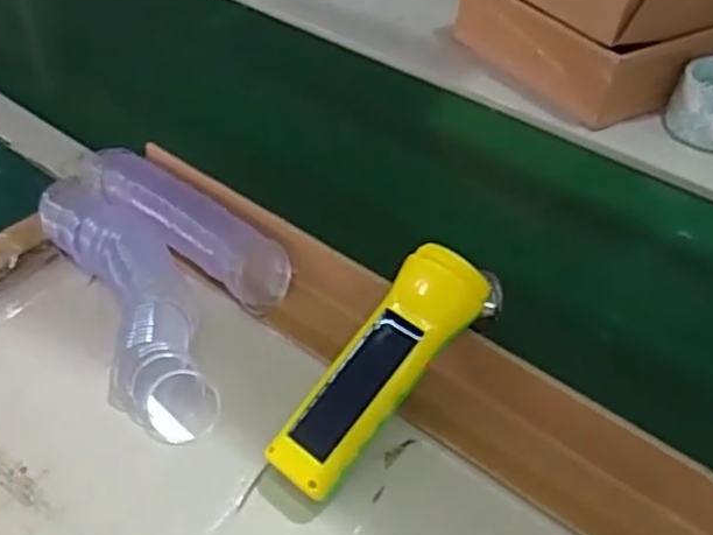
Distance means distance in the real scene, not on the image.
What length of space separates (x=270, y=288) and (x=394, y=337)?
0.429 ft

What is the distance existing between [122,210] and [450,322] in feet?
0.858

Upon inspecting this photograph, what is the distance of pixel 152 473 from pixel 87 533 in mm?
50

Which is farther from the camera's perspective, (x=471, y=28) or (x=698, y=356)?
(x=471, y=28)

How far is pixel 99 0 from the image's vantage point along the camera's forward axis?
1.032 meters

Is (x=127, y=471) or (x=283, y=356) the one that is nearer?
(x=127, y=471)

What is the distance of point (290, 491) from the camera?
1.381 ft

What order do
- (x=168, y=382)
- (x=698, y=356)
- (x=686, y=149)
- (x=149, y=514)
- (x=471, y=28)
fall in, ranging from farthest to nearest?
(x=471, y=28) → (x=686, y=149) → (x=698, y=356) → (x=168, y=382) → (x=149, y=514)

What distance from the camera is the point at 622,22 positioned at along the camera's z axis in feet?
2.179

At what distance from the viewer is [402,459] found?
44.6 centimetres

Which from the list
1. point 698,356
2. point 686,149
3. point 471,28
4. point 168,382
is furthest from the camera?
point 471,28

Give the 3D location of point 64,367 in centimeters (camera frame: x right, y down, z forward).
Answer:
(-19.7, 6.8, 47.5)

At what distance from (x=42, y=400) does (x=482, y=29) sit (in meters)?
0.580

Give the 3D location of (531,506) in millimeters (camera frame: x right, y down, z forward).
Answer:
(97, 137, 427)

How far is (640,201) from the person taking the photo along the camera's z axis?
0.657m

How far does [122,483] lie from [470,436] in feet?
0.698

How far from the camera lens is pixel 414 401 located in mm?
469

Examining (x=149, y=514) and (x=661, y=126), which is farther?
(x=661, y=126)

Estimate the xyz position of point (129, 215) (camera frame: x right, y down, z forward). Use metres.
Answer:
(-0.170, -0.038, 0.539)

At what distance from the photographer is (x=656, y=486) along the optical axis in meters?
0.417

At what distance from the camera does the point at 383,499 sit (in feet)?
1.393

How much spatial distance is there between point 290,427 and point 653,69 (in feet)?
1.644

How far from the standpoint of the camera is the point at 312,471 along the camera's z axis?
1.310 ft
